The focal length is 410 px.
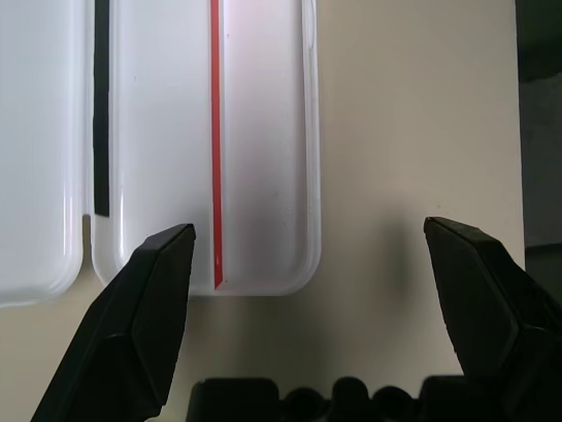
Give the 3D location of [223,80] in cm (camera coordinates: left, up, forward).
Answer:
(2.3, 5.3, 16.6)

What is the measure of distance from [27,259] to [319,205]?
10.9 cm

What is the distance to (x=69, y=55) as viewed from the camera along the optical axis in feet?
0.528

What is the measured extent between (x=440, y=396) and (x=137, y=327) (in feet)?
0.185

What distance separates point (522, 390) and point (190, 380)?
126mm

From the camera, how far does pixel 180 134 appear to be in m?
0.167

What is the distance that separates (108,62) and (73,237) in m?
0.073

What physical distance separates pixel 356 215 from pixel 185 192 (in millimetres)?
69

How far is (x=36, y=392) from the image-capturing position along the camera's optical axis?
17.1cm

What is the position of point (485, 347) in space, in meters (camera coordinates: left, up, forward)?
(-0.043, -0.029, 0.084)

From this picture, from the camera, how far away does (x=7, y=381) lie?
17.3 centimetres

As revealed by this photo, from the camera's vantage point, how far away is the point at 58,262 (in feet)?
0.500

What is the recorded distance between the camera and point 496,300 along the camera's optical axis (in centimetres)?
7.9

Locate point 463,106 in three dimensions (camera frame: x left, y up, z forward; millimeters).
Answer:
(-70, 40, 155)

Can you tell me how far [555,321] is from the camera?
0.072m

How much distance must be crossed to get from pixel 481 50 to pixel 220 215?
0.119 m

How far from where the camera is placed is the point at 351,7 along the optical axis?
164mm

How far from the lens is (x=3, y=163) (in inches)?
5.55
